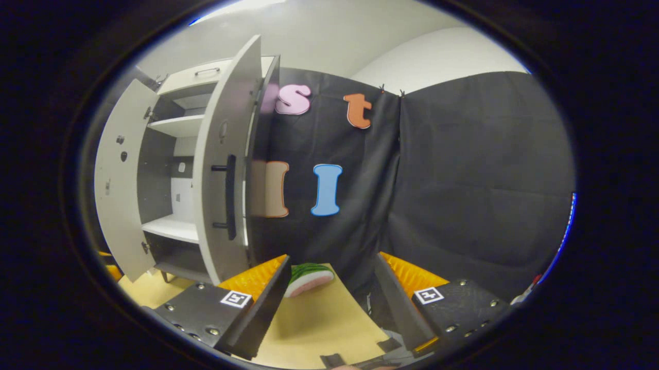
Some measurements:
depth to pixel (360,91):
86.9 cm.
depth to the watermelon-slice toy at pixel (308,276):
60.5 cm.
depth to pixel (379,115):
90.6 cm.
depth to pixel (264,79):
38.5 cm.
